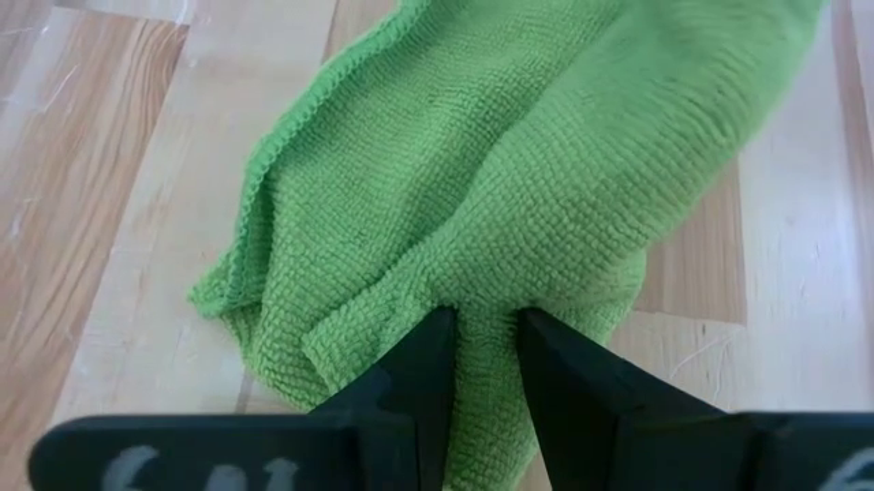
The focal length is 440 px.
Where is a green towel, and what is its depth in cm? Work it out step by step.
Position in the image: (505, 142)
Endpoints: (340, 56), (643, 260)
Apparent span = sqrt((643 - 340)^2 + (260 - 56)^2) = 365 px
Real span ≈ 9.5 cm
Distance from the camera = focal length * real span / apparent span = 440 * 9.5 / 365 = 11.5 cm
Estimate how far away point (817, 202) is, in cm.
12.4
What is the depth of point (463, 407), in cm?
10.1
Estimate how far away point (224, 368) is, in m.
0.108
